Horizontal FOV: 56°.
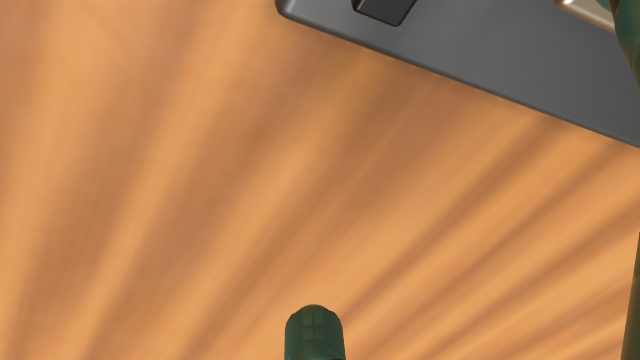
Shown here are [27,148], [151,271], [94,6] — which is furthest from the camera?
[151,271]

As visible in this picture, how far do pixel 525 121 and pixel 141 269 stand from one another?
19.3 centimetres

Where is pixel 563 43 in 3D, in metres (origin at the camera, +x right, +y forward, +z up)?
(0.078, 0.191, 0.044)

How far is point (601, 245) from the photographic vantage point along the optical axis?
0.311 m

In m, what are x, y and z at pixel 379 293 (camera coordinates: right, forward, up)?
(0.033, 0.332, -0.063)

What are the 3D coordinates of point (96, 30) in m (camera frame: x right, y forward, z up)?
(-0.072, 0.192, 0.048)

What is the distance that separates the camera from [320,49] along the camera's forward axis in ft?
0.668

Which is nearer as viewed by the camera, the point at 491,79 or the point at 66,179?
the point at 491,79

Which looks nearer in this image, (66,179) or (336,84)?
(336,84)

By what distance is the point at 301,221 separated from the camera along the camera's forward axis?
27.6 cm

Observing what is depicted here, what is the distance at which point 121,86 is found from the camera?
0.210 metres

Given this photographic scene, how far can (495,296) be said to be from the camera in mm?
344

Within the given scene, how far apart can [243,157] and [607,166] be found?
15.8 cm

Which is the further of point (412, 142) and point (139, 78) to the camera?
point (412, 142)

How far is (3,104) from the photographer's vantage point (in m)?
0.212

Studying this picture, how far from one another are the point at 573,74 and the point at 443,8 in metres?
0.056

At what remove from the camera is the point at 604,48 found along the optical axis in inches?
7.65

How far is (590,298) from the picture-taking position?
35.4 cm

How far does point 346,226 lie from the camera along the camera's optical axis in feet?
0.925

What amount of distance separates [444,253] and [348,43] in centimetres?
14.3

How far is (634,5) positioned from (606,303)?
1.025ft

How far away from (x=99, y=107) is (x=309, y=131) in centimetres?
7.8

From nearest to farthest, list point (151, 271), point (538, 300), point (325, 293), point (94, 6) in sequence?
point (94, 6) < point (151, 271) < point (325, 293) < point (538, 300)
